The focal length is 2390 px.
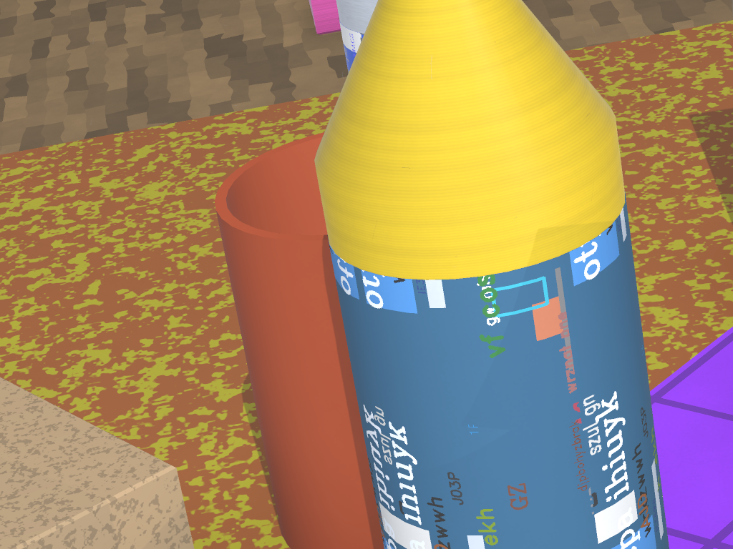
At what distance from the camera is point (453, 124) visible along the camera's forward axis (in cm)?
51.4

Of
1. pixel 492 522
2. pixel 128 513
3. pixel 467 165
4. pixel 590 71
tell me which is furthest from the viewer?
pixel 590 71

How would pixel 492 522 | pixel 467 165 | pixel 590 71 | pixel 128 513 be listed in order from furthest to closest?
pixel 590 71 → pixel 128 513 → pixel 492 522 → pixel 467 165

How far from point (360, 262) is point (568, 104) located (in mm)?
58

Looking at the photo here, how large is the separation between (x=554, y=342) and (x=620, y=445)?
3.6cm

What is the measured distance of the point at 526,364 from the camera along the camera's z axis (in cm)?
53.0

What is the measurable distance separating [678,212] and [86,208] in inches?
8.96

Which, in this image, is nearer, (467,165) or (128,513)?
(467,165)

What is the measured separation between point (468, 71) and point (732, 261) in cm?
27.3

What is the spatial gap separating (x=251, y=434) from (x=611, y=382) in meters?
0.193

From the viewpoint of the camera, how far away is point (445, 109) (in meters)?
0.514

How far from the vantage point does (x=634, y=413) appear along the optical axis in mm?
553

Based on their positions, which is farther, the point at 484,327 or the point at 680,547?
the point at 680,547

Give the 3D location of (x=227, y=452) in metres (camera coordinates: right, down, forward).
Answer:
(-0.041, 0.053, 0.704)

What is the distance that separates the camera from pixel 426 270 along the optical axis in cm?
52.2

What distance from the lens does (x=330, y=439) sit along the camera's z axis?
0.614 metres

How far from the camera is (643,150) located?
861 mm

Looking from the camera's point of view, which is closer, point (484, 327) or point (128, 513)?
point (484, 327)

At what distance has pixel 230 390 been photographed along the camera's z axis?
29.14 inches

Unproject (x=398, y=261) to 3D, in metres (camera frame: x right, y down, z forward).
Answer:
(0.007, -0.003, 0.524)

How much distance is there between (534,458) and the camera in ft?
1.769

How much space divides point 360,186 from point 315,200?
0.441ft

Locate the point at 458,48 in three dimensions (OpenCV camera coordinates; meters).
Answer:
(0.020, -0.049, 0.515)
